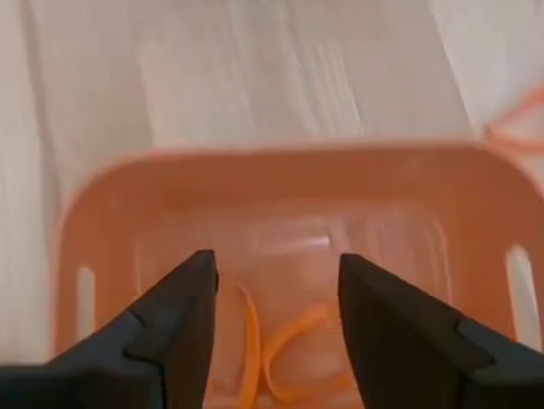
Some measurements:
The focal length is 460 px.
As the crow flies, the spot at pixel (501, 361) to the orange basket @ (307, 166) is 10.5 cm.
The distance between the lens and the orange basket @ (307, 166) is 16.1 cm.
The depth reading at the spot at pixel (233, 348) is 19.0 cm.
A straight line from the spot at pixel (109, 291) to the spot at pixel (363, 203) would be 10.9 cm long.
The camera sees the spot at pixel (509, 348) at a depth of 6.7 cm.
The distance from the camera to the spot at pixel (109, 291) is 17.0 cm.
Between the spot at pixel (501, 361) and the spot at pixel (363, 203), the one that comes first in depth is the spot at pixel (501, 361).
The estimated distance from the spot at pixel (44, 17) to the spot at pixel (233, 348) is 17.9 cm.
